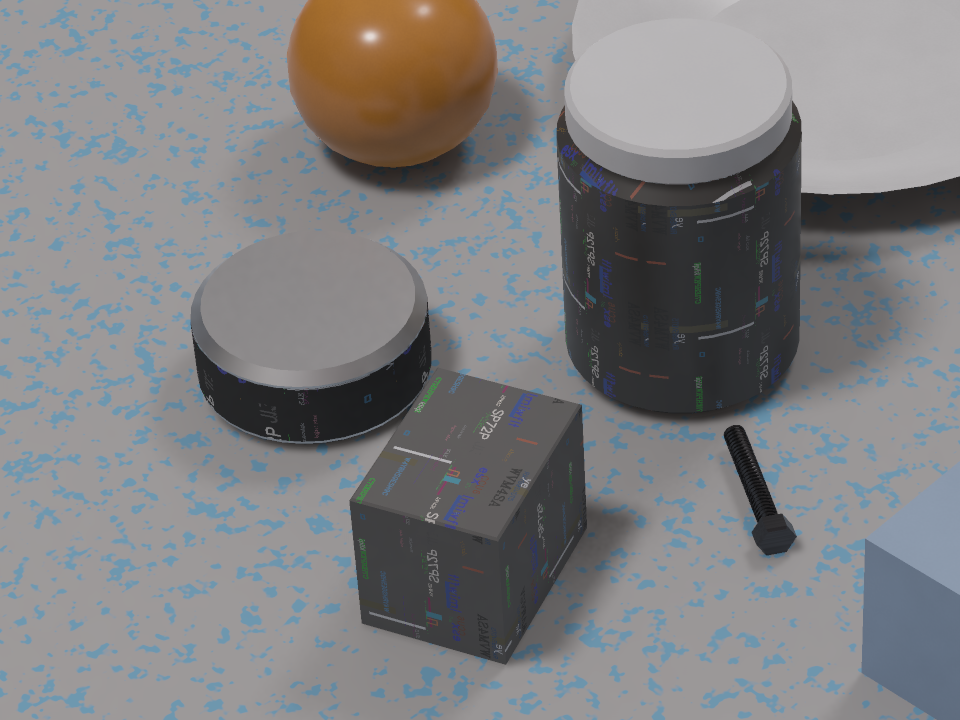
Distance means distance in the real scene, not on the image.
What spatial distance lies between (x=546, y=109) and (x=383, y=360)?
0.193 meters

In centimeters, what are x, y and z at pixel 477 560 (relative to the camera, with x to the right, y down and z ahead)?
(-0.1, 6.5, 119.2)

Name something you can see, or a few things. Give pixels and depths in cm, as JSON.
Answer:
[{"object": "bolt", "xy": [768, 520], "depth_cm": 124.8}, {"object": "jar", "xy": [680, 215], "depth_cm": 124.0}]

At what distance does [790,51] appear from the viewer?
1458 mm

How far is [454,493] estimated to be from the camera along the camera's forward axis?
1198 mm

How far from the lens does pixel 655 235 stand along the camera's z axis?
1.248 meters

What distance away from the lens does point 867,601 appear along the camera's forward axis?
1186 millimetres

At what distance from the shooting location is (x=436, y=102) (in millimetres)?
1378

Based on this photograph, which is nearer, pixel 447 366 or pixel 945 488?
pixel 945 488

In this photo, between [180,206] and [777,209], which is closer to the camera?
[777,209]

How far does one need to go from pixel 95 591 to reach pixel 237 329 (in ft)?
0.362

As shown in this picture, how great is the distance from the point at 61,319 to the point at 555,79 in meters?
0.229

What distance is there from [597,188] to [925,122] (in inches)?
8.68

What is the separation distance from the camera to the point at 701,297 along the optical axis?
1265mm

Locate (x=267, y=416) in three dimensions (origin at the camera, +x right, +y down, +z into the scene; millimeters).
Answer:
(-75, 20, 1295)

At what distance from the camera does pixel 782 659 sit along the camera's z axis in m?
1.216

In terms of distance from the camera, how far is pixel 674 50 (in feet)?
4.166

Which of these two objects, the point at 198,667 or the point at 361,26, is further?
the point at 361,26
